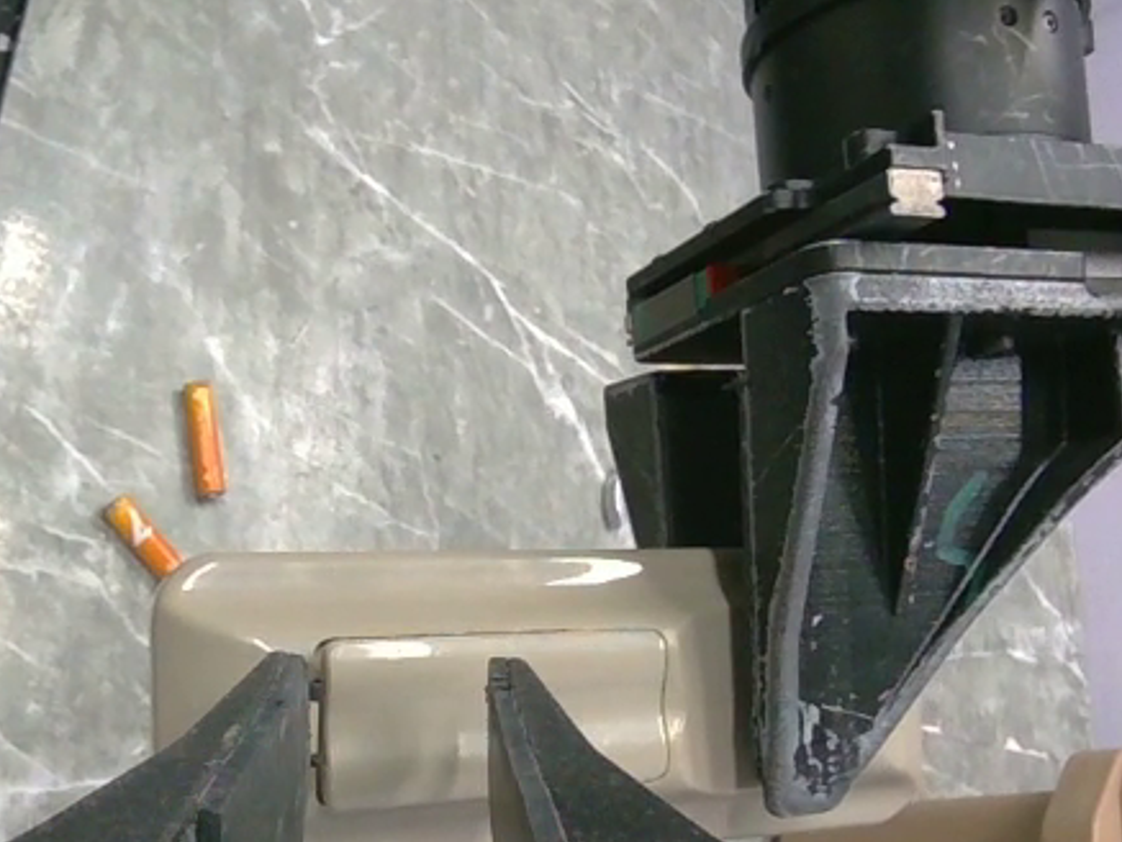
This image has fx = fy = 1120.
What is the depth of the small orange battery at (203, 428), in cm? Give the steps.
Actual size ~ 4.4 cm
Edges: (198, 382), (212, 499)
Size in the image = sqrt((212 - 198)**2 + (499 - 382)**2) = 118 px
Depth = focal length * actual size / size in the image = 1120 * 4.4 / 118 = 41.8 cm
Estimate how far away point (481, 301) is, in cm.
50.7
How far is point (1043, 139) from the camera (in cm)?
16.9
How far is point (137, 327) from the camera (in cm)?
41.3
